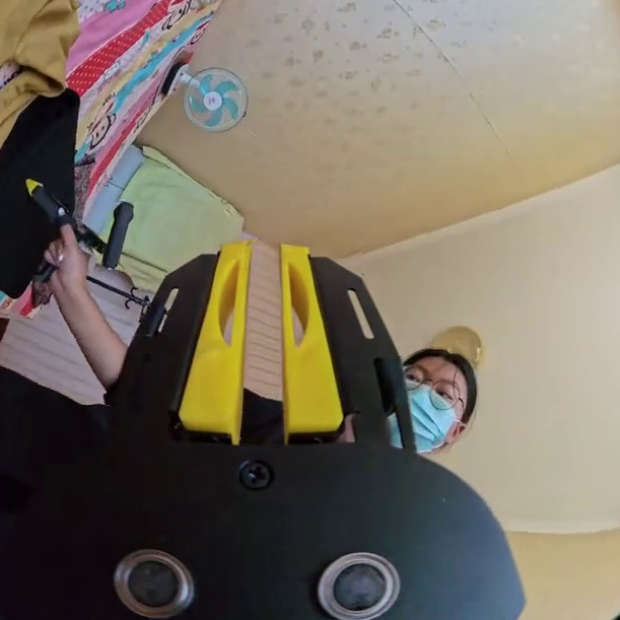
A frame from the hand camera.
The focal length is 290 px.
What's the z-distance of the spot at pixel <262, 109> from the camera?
1.50 m
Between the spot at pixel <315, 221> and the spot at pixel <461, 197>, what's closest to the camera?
the spot at pixel <461, 197>
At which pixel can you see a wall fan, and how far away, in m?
<217, 98>, 1.16 m
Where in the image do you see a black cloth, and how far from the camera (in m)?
<21, 243>, 0.36 m
